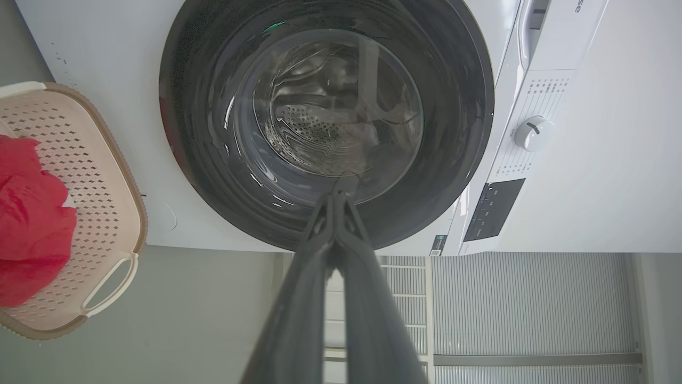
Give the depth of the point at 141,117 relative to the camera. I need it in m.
Maybe 0.44 m.
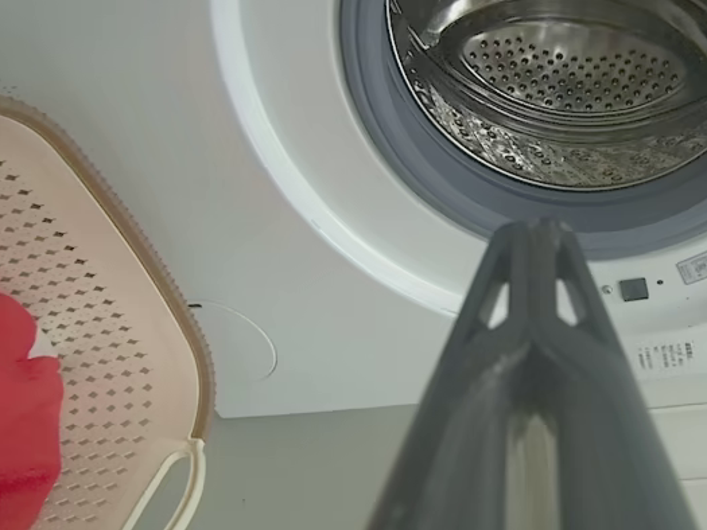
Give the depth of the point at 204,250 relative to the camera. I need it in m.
Maybe 0.62 m.
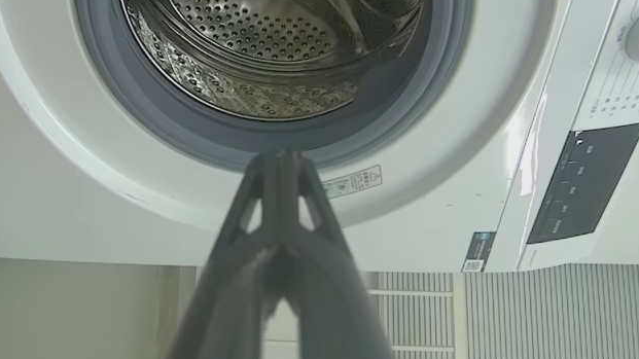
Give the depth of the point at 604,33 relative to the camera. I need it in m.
Maybe 0.44 m.
